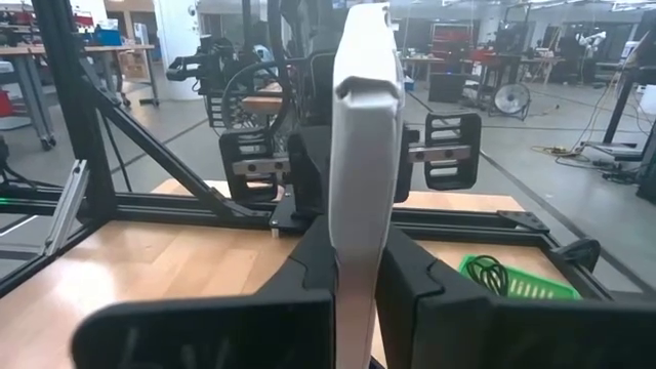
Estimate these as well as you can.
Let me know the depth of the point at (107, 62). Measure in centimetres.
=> Estimated at 428.0cm.
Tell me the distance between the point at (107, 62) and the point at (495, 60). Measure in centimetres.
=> That's roughly 516.9cm.
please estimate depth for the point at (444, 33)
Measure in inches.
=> Approximately 175.1in.
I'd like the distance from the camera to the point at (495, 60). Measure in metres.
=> Its depth is about 4.477m.
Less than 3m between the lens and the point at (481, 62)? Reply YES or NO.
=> NO
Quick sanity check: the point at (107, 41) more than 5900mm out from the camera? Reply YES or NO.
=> NO
